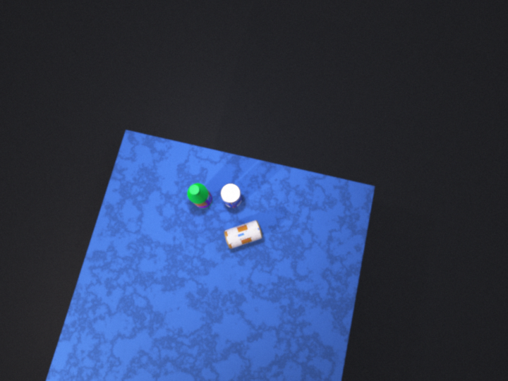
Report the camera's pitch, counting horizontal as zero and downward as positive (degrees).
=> roughly 80°
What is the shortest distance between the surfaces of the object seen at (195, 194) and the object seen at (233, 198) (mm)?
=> roughly 40 millimetres
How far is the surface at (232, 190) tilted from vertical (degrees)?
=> roughly 90°
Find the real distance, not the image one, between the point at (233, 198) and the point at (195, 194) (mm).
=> roughly 135 millimetres
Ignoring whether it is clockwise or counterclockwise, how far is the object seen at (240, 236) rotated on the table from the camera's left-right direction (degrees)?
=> roughly 19°
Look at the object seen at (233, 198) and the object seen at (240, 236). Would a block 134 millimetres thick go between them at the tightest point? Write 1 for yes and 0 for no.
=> 0
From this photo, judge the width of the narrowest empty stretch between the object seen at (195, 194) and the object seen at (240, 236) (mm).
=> roughly 107 millimetres
